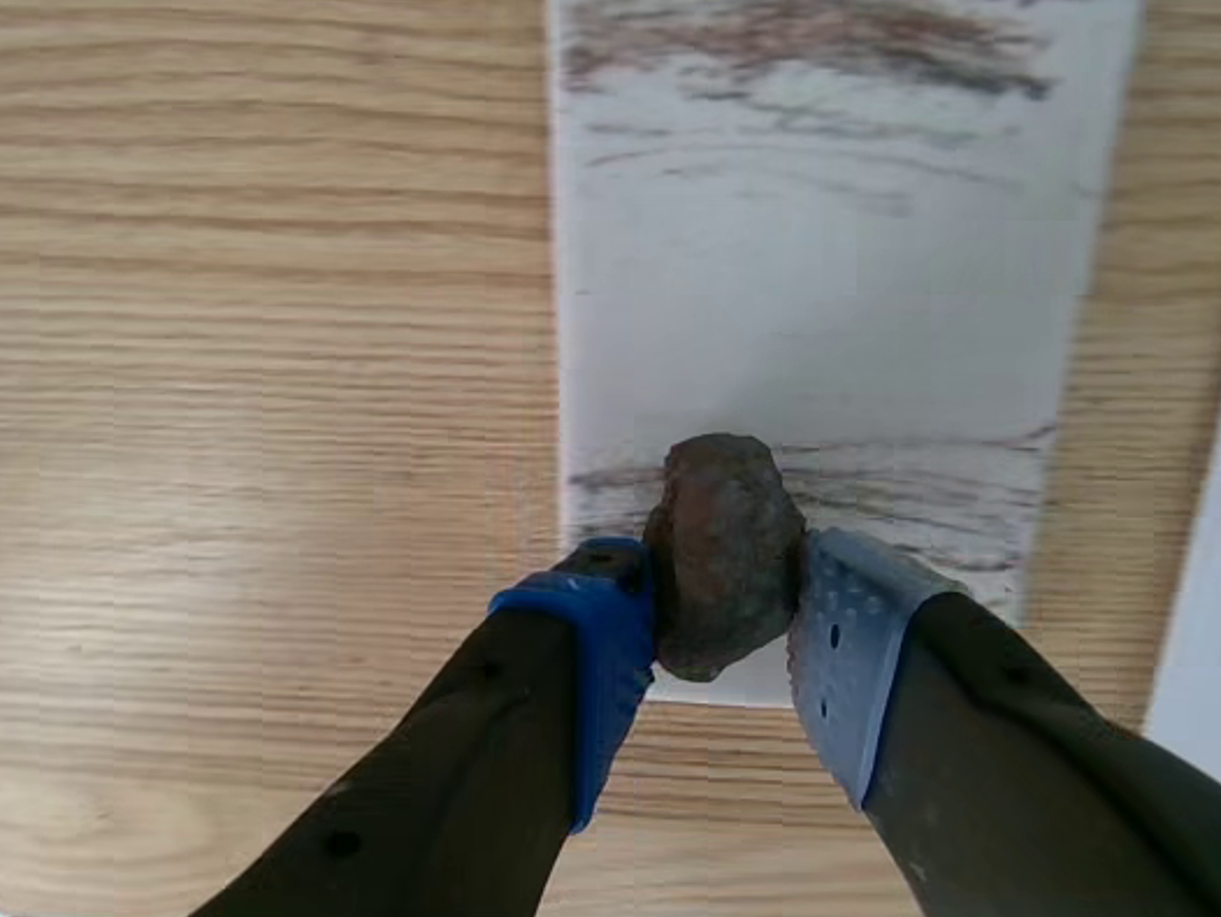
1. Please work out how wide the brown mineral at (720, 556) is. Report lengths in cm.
2.1 cm
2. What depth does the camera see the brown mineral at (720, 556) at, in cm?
12.4 cm
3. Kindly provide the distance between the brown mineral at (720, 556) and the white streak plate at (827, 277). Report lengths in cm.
3.9 cm
